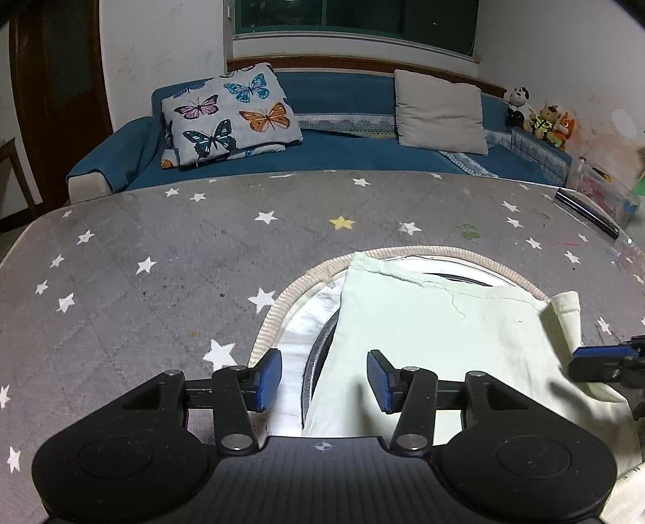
Estimate the camera's range to the point at <580, 312>.
~23.6 centimeters

distance from camera to the point at <250, 96>?
~118.6 centimeters

Would you say the point at <537, 213> or the point at <320, 97> is farther from the camera?
the point at <320, 97>

Estimate the distance between the camera and the point at <483, 194>.
~40.1 centimeters

What's the distance to the point at <427, 59> from the camera position?
~182.5 centimeters

